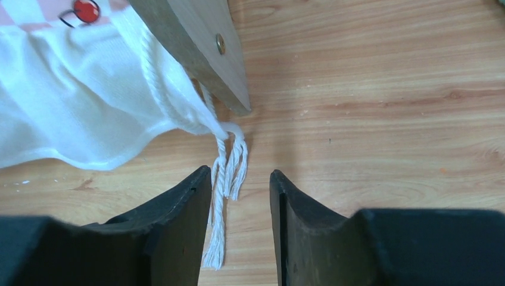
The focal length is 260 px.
The approach depth from the fingertips to the checkered cloth @ column 27, row 15 is about 5.4cm.
With the gripper as reference, the checkered cloth @ column 27, row 15 sits to the left.
